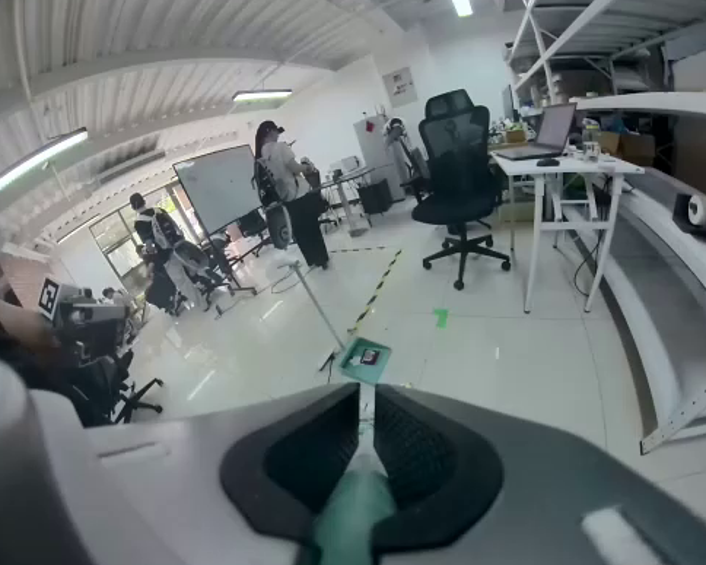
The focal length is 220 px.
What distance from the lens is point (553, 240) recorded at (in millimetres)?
1356

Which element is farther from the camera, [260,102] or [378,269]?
[260,102]

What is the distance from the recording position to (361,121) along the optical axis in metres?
3.17

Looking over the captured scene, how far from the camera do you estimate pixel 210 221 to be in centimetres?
229.0

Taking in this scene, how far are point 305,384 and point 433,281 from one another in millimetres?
1108

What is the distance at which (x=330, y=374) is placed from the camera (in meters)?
1.19

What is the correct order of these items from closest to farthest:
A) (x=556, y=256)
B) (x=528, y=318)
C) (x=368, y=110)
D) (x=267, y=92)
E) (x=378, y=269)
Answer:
(x=528, y=318) → (x=556, y=256) → (x=378, y=269) → (x=267, y=92) → (x=368, y=110)

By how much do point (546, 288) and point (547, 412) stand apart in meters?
0.78

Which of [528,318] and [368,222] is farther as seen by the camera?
[368,222]

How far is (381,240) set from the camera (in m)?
2.52

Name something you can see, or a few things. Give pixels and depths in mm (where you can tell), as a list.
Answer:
- long broom handle (343, 537)
- dustpan (365, 359): 1177 mm

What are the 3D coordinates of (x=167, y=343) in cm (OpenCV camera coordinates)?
(-237.8, 78.6, 232.7)

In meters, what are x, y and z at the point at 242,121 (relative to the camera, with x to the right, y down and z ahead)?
(-2.723, -3.845, 4.336)

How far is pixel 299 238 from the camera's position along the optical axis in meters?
2.28

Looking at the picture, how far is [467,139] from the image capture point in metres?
1.23

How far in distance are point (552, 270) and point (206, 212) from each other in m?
3.29

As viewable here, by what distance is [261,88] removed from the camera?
10.217 feet

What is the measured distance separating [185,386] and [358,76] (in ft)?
16.39
